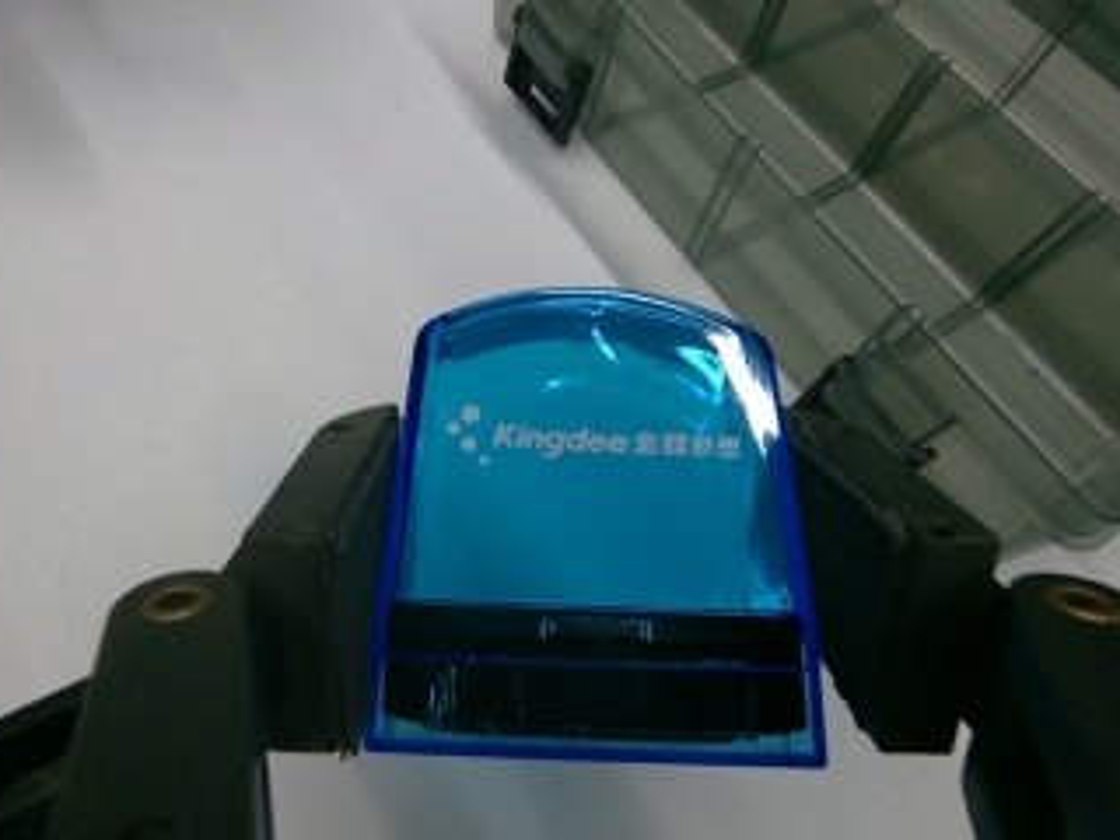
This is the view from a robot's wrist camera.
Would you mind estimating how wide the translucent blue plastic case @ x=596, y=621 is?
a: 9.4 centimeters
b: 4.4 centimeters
b
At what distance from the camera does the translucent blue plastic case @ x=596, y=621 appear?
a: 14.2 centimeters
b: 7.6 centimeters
b
